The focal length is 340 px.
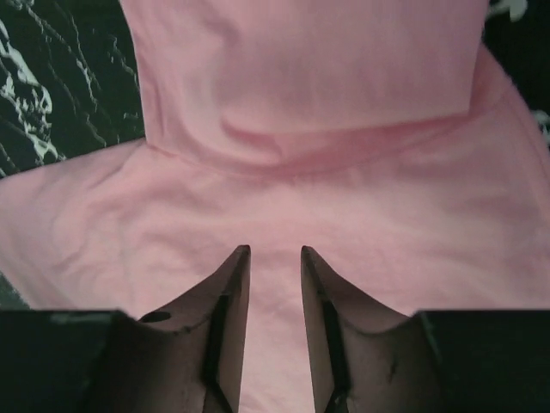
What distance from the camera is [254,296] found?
28.6 centimetres

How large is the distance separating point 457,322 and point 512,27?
0.503 ft

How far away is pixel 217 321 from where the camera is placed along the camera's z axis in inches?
2.90

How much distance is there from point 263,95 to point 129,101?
4.10 inches

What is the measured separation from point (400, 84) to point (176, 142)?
148 mm

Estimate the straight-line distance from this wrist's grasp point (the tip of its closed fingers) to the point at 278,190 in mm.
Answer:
77

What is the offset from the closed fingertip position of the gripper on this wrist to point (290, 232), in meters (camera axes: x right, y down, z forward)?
(0.010, -0.004, 0.084)

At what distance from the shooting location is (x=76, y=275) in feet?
1.30

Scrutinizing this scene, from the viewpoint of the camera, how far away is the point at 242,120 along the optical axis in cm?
20.2

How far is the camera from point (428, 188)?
181 mm

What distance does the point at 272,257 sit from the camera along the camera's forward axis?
0.25m

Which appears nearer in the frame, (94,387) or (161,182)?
(94,387)

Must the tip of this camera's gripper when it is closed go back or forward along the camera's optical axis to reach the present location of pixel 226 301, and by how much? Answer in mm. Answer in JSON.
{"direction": "back", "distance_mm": 63}

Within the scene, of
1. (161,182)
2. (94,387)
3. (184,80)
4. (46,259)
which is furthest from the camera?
(46,259)

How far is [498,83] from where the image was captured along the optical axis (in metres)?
0.15

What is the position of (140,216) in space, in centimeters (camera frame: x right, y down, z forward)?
(-11.9, 0.5, 29.1)

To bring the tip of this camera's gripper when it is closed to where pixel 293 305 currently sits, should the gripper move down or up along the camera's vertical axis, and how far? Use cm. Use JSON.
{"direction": "down", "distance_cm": 5.7}

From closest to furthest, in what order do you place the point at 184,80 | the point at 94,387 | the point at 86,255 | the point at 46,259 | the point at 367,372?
1. the point at 94,387
2. the point at 367,372
3. the point at 184,80
4. the point at 86,255
5. the point at 46,259

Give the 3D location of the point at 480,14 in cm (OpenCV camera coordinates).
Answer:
(8.2, -8.0, 13.5)

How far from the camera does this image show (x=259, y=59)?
18.0 cm

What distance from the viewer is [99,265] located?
1.190 feet

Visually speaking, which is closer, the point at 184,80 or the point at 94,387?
the point at 94,387

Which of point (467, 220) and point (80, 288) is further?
point (80, 288)

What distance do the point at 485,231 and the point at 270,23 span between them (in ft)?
0.52

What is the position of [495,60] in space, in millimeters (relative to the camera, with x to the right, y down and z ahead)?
(93, -64, 143)

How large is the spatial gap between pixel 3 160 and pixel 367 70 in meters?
0.36

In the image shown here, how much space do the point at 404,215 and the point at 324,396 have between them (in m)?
0.14
